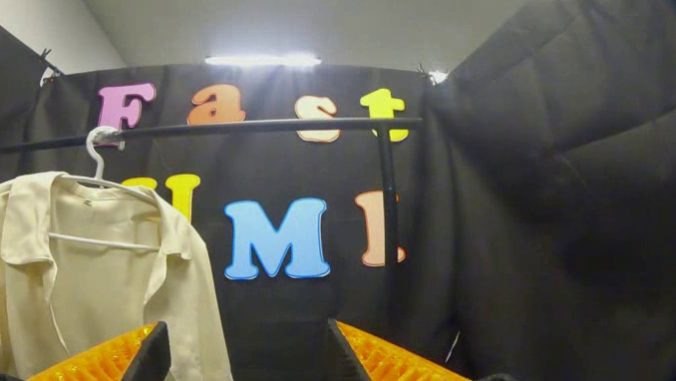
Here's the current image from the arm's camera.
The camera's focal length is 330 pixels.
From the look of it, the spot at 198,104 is 111.9 cm from the camera.
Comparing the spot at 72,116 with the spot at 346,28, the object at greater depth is the spot at 346,28.
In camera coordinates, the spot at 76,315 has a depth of 29.0 cm.
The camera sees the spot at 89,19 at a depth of 171.1 cm.
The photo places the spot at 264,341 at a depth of 91.6 cm.
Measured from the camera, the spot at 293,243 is 103.5 cm away.
